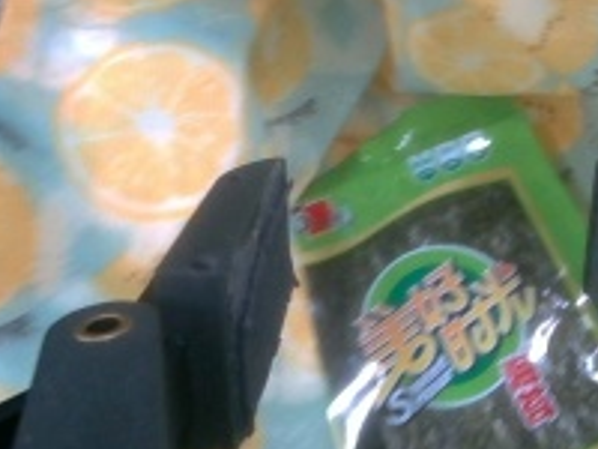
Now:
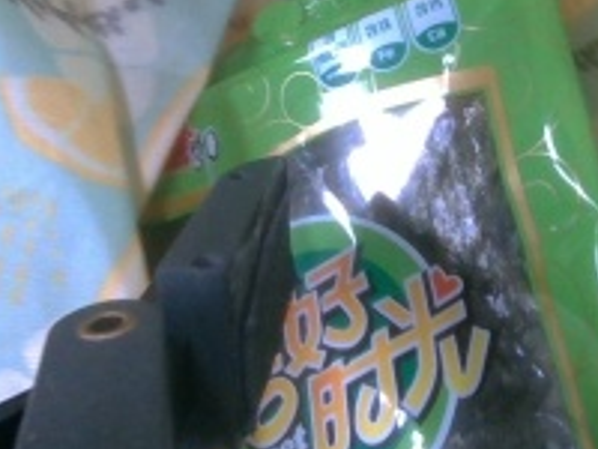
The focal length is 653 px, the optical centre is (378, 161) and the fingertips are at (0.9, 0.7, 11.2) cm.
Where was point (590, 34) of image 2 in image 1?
[564, 164]
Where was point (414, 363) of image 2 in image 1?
[499, 309]
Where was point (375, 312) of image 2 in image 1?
[471, 290]
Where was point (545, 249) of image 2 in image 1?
[558, 245]
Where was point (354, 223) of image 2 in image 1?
[447, 248]
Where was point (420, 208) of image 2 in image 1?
[480, 236]
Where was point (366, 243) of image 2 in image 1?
[457, 257]
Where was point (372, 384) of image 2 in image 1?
[479, 324]
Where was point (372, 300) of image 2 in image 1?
[468, 284]
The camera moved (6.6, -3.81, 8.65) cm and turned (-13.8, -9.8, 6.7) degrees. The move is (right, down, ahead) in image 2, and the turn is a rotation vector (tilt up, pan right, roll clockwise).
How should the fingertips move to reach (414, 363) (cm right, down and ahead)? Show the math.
Match in image 1: (499, 309)
Lens distortion: small
Corrected for the turn = (499, 309) rotated by (13.8, 9.8, -6.7) degrees = (623, 130)
Disparity in y = 130 - 363 = -233 px
Pixels from centre = 130 - 161 = -31 px
Depth = (focal length · move down - pixels from centre · move ahead) / disparity = (653 · (-3.81) - (-31) · 8.65) / (-233) = (-2487.93 - (-268.15)) / (-233) = -2219.78 / (-233) = 9.5 cm
Right of the camera = (x - centre x) · depth / focal length = (414 - 378) · 9.5 / 653 = 0.5 cm
Down from the camera = (y - centre y) · depth / focal length = (363 - 161) · 9.5 / 653 = 2.9 cm
From the fingertips = (right, down, depth) - fingertips = (0.5, 2.9, 9.5) - (0.9, 0.7, 11.2) = (-0.4, 2.2, -1.7) cm
Between the fingers? maybe
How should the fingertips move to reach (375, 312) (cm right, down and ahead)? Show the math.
Match in image 1: (471, 290)
Lens distortion: small
Corrected for the turn = (471, 290) rotated by (13.8, 9.8, -6.7) degrees = (592, 114)
Disparity in x = 592 - 375 = 217 px
Pixels from centre = 592 - 378 = 214 px
Depth = (focal length · move right - pixels from centre · move ahead) / disparity = (653 · 6.6 - 214 · 8.65) / 217 = (4309.8 - 1851.1) / 217 = 2458.7 / 217 = 11.3 cm
Right of the camera = (x - centre x) · depth / focal length = (375 - 378) · 11.3 / 653 = -0.1 cm
Down from the camera = (y - centre y) · depth / focal length = (312 - 161) · 11.3 / 653 = 2.6 cm
From the fingertips = (right, down, depth) - fingertips = (-0.1, 2.6, 11.3) - (0.9, 0.7, 11.2) = (-1.0, 1.9, 0.1) cm
Between the fingers? no
